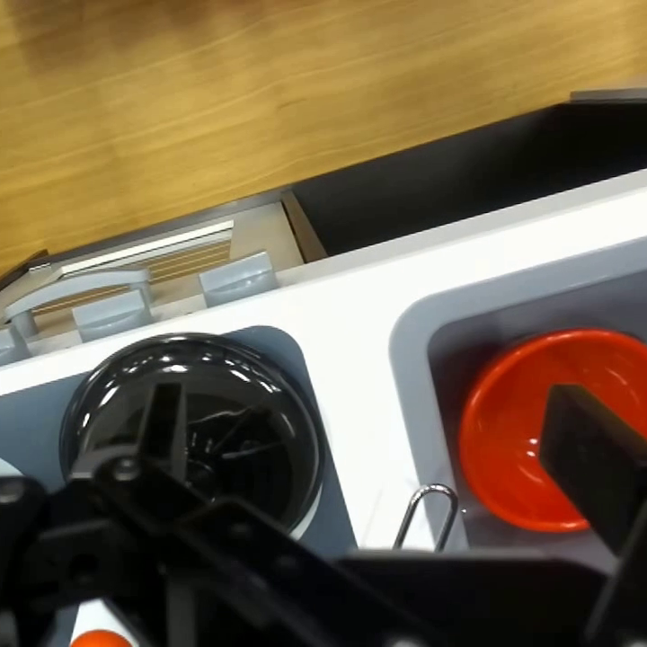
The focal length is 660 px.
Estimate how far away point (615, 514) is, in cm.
13.0
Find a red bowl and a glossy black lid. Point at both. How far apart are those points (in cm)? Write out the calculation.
Red bowl: at (594, 358), depth ≈ 31.1 cm
Glossy black lid: at (255, 450), depth ≈ 29.5 cm
Offset in the image plane ≈ 16.5 cm
Depth offset = 31.1 - 29.5 = 1.6 cm
Straight-line distance = √(offset in the image plane² + depth offset²) = √(16.5² + 1.6²) = 16.6 cm
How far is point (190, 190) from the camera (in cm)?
75.7
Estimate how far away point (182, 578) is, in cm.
9.4
